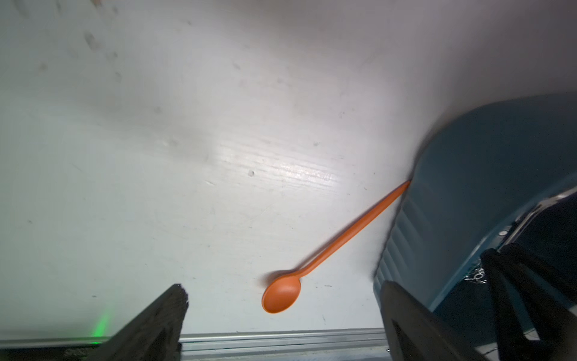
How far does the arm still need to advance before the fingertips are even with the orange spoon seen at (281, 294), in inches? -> 3.0 inches.
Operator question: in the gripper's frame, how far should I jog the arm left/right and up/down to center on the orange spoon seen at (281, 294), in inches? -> Left 0.2 inches; down 4.4 inches.
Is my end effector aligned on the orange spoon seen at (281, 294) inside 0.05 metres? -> No.
